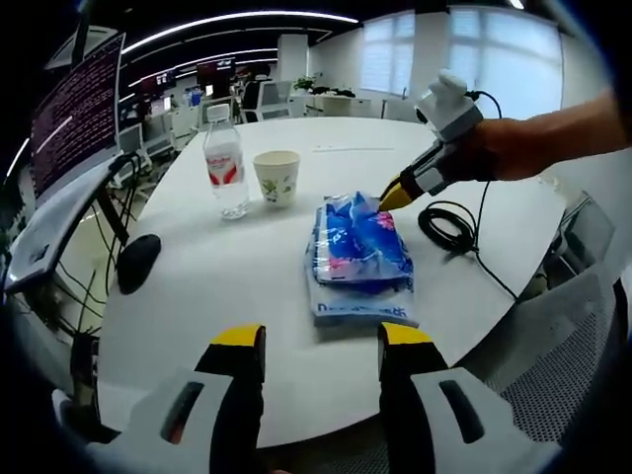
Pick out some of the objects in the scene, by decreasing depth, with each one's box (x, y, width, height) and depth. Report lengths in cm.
green potted plant: [293, 76, 22, 16]; 295.6 cm
computer monitor: [197, 58, 38, 41]; 217.6 cm
gray mesh chair: [241, 81, 50, 42]; 197.1 cm
gray mesh chair: [194, 96, 41, 36]; 196.1 cm
gray mesh chair: [381, 99, 39, 24]; 144.2 cm
paper cup: [254, 151, 46, 56]; 28.6 cm
clear plastic bottle: [203, 105, 46, 114]; 23.8 cm
blue tissue pack: [305, 193, 113, 134]; 21.0 cm

